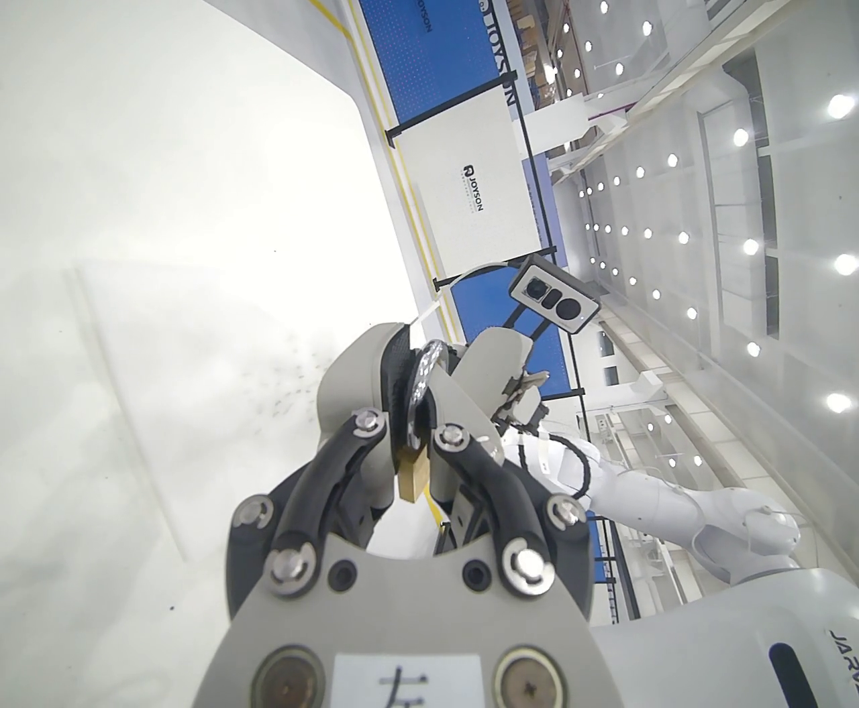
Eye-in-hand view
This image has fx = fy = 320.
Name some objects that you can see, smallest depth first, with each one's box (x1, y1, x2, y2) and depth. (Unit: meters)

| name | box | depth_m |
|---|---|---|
| blue JOYSON barrier panel | [360, 0, 499, 123] | 2.316 |
| white JOYSON barrier panel | [396, 86, 541, 277] | 2.558 |
| blue JOYSON barrier panel | [452, 268, 570, 396] | 3.004 |

